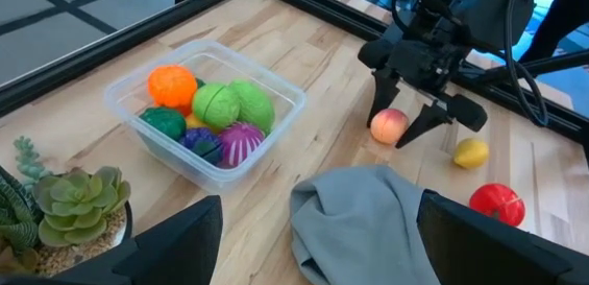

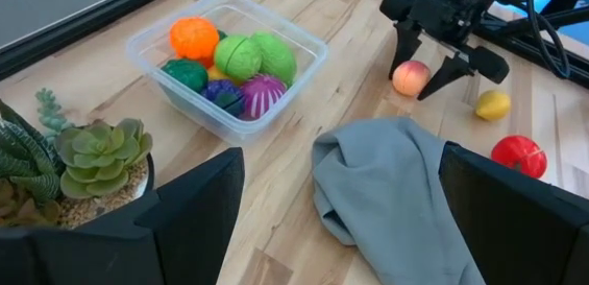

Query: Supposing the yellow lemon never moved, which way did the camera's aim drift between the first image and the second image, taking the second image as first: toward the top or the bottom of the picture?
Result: the top
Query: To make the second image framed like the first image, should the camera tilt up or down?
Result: up
